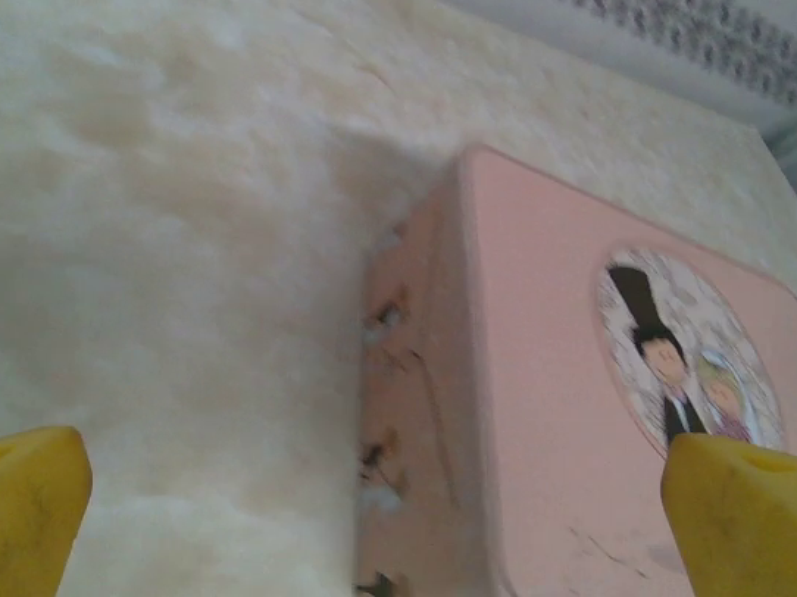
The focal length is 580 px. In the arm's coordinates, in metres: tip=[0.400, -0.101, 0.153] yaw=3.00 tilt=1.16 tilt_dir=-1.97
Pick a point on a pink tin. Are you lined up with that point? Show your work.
Pink tin: pixel (552, 333)
Where the gripper would land if lowered straight down: (161, 565)
Error right in the image ~ 0.104 m
Error up in the image ~ 0.074 m
Image right, in the arm's axes = (cos(yaw), sin(yaw)) = (cos(3.00), sin(3.00)) = (-0.990, 0.141)
Image up, in the arm's axes = (-sin(yaw), cos(yaw)) = (-0.141, -0.990)
Move = error right * image right + error up * image up = 0.104 * (-0.990, 0.141) + 0.074 * (-0.141, -0.990) = (-0.113, -0.059) m
New position = tip + move = (0.400, -0.101) + (-0.113, -0.059) = (0.287, -0.160) m
Length of the move = sqrt((-0.113)**2 + (-0.059)**2) = 0.127 m
Lined up (within 0.02 m)? 0.127 >= 0.02, so no
